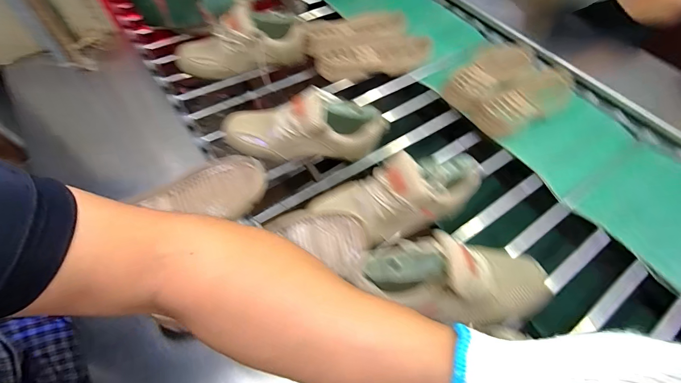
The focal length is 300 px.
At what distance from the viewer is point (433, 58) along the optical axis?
751 mm

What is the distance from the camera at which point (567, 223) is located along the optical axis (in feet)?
1.795

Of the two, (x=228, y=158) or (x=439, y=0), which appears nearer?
(x=228, y=158)

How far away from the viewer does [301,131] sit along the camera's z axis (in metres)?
0.502

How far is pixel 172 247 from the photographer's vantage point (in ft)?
0.664

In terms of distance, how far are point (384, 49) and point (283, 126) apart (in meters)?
0.391

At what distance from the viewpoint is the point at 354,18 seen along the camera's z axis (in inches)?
32.00

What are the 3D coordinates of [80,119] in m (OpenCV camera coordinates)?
(-0.575, -0.160, 0.667)

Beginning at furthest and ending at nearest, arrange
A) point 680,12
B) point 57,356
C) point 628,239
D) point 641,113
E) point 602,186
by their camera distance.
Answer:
point 680,12 → point 641,113 → point 602,186 → point 628,239 → point 57,356

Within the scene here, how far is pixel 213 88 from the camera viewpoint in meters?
0.662

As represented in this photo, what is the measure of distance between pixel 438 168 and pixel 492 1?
75.4 cm

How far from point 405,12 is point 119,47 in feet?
2.356

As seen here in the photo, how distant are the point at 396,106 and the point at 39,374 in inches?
28.97

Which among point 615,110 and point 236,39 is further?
point 615,110

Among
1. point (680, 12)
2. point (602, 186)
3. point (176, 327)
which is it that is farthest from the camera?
point (680, 12)

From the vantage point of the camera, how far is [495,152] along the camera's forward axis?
0.614 meters

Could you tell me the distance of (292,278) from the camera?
0.641 ft

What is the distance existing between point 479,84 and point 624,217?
1.221ft

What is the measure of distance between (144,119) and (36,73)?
19.3 cm

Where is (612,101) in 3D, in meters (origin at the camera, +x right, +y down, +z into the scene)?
(0.610, -0.201, 0.675)

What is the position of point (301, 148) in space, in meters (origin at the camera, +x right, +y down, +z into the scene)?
(-0.067, -0.074, 0.525)

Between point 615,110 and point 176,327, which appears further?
point 615,110

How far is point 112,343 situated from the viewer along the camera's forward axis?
0.522 meters
